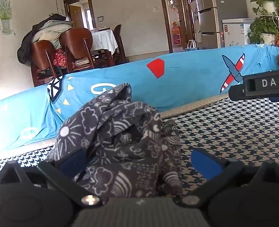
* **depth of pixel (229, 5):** 1.756 m.
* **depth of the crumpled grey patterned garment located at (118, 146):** 0.260 m.
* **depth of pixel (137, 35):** 3.876 m.
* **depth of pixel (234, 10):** 1.779 m.
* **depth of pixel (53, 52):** 1.577 m.
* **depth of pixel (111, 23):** 3.752 m.
